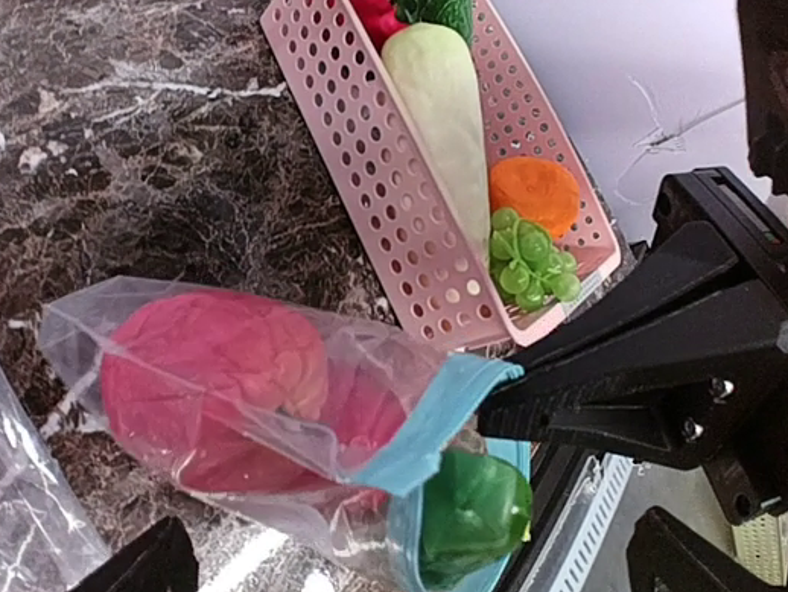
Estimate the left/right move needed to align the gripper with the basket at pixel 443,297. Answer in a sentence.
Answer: The arm's lateral step to align the jaws with the basket at pixel 443,297 is 0.020 m right.
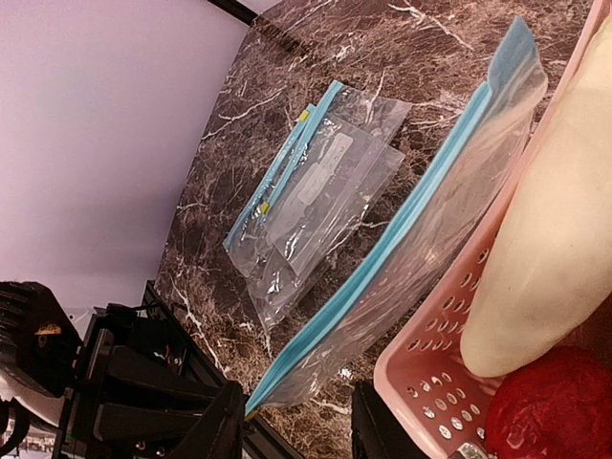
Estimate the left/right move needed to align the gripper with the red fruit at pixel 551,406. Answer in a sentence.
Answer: The arm's lateral step to align the jaws with the red fruit at pixel 551,406 is 0.105 m right.
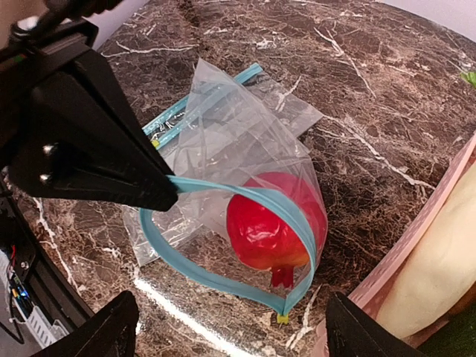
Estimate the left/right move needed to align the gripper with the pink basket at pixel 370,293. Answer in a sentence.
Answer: The arm's lateral step to align the jaws with the pink basket at pixel 370,293 is 0.093 m right.
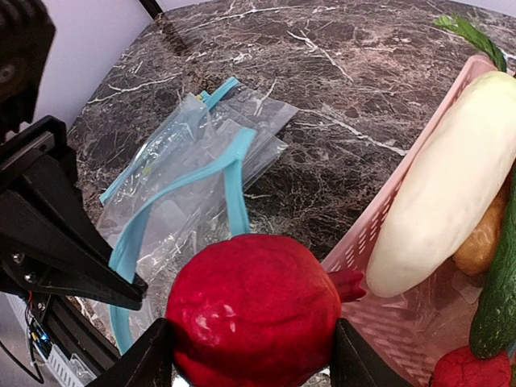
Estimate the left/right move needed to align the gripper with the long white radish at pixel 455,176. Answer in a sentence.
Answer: The arm's lateral step to align the jaws with the long white radish at pixel 455,176 is 0.123 m right.
